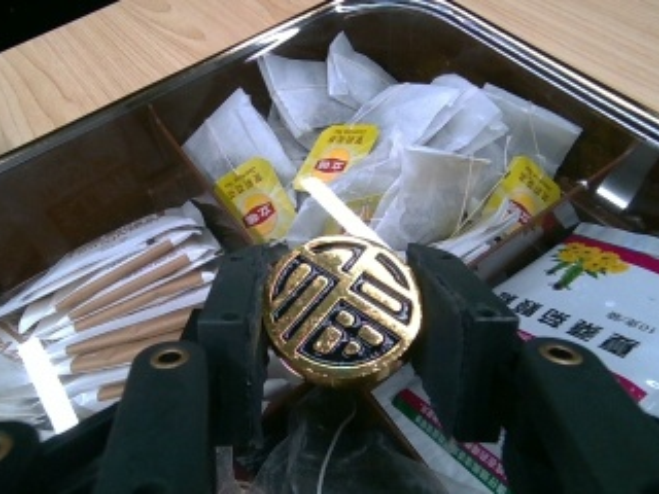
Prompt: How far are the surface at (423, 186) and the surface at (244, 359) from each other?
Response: 3.9 inches

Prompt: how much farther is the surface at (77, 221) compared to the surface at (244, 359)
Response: 4.2 inches

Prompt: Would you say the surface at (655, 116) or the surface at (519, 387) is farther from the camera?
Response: the surface at (655, 116)

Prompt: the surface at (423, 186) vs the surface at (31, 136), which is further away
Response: the surface at (31, 136)

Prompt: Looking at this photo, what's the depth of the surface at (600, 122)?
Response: 6.3 inches

